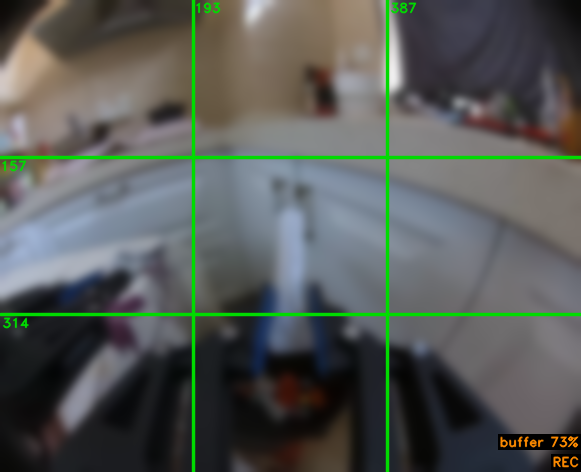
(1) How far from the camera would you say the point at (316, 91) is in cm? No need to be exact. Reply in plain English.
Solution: I'd estimate 72cm.
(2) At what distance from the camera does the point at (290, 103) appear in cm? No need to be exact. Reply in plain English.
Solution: It's about 80cm away.
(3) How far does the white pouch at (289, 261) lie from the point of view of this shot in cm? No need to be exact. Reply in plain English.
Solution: The depth is 13cm.
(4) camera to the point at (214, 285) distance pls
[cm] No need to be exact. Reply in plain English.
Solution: Looks like 87cm.
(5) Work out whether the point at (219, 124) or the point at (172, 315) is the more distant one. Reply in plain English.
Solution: My answer is the point at (219, 124).
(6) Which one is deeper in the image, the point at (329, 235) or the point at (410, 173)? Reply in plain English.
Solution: My answer is the point at (329, 235).
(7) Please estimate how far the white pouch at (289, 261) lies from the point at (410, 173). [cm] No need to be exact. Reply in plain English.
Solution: roughly 15cm
